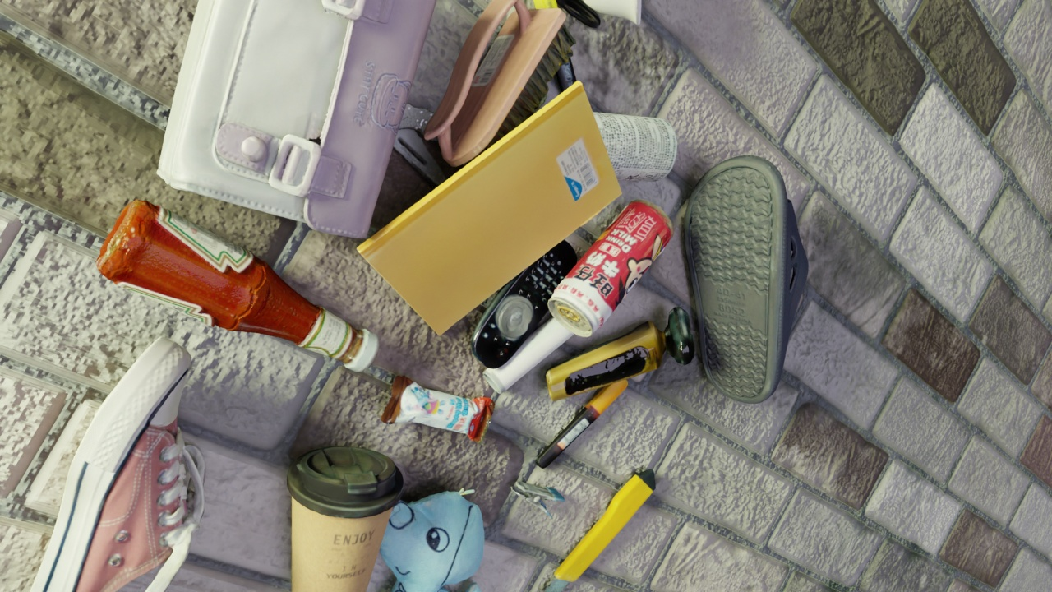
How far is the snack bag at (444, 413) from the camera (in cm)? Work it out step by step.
Edge pixels: (389, 398), (488, 423)
Physical size across the view: about 9.1 cm
Size in pixels = sqrt((488 - 389)^2 + (423 - 398)^2) = 102 px
Focal length: about 750 px
Distance from the camera = focal length * physical size / size in pixels = 750 * 9.1 / 102 = 66.9 cm
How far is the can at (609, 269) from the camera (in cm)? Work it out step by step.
Edge pixels: (660, 209), (562, 326)
Physical size across the view: about 14.0 cm
Size in pixels = sqrt((660 - 562)^2 + (326 - 209)^2) = 153 px
Distance from the camera = focal length * physical size / size in pixels = 750 * 14.0 / 153 = 68.6 cm
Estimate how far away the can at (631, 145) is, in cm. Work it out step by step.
Edge pixels: (603, 142), (677, 142)
Physical size across the view: about 6.6 cm
Size in pixels = 677 - 603 = 74 px
Distance from the camera = focal length * physical size / size in pixels = 750 * 6.6 / 74 = 66.9 cm
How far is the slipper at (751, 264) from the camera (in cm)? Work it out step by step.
Edge pixels: (732, 157), (765, 400)
Physical size across the view: about 25.2 cm
Size in pixels = sqrt((765 - 732)^2 + (400 - 157)^2) = 245 px
Distance from the camera = focal length * physical size / size in pixels = 750 * 25.2 / 245 = 77.1 cm
